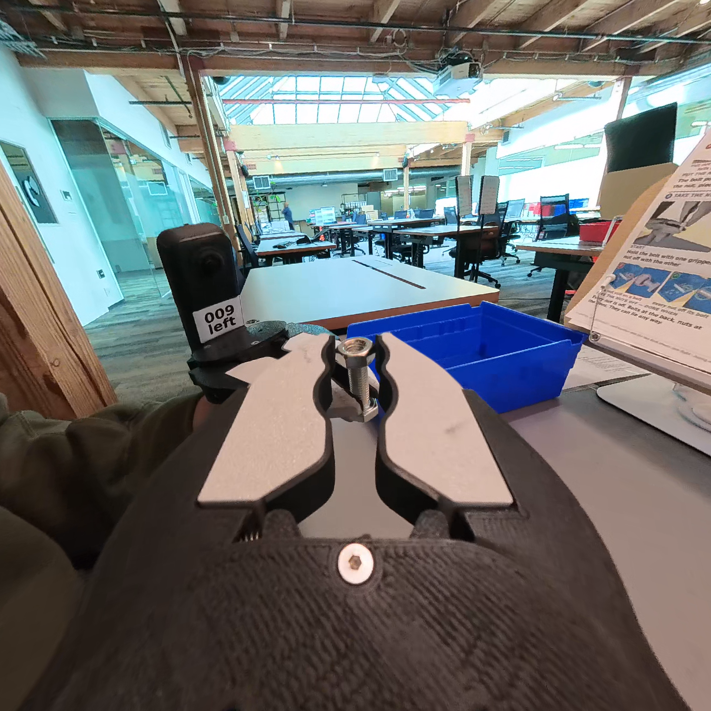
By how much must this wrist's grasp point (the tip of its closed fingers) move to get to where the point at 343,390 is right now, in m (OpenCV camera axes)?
(-0.006, 0.026, 0.007)

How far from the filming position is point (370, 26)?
3523 mm

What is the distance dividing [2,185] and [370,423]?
812 mm

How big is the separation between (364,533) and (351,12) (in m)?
5.773

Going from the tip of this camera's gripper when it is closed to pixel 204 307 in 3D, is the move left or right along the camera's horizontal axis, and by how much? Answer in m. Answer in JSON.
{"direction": "left", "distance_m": 0.111}

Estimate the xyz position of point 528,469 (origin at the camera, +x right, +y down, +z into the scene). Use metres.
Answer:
(0.041, 0.027, 0.070)

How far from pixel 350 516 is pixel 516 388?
0.275 meters

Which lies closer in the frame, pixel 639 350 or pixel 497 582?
pixel 497 582

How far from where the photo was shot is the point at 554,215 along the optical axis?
12.678 ft

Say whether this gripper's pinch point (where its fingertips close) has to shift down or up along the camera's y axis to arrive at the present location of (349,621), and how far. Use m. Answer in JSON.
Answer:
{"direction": "down", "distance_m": 0.047}

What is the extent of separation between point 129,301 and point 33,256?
17.253 feet

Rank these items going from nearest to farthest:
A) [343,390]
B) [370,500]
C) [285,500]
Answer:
[285,500]
[343,390]
[370,500]

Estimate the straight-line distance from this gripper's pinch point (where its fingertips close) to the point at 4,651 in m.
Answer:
0.247

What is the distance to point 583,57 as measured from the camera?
4.720 m

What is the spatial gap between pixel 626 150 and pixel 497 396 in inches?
71.65

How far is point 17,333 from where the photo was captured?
54.7cm

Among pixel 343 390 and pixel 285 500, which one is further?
pixel 343 390

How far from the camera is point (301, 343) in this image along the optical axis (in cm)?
20.8

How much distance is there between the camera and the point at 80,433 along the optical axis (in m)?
0.276

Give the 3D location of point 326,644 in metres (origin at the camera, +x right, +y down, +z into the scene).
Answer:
(-0.004, 0.040, 0.042)

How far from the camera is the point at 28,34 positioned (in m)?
3.190

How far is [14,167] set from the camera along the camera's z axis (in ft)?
10.308

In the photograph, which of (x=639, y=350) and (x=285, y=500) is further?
(x=639, y=350)

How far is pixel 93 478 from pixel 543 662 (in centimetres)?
34.9

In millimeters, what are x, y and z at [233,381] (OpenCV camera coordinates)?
(-72, 16, 175)

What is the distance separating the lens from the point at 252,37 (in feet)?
12.659

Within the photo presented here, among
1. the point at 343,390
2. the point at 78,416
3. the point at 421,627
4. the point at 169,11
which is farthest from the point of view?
the point at 169,11
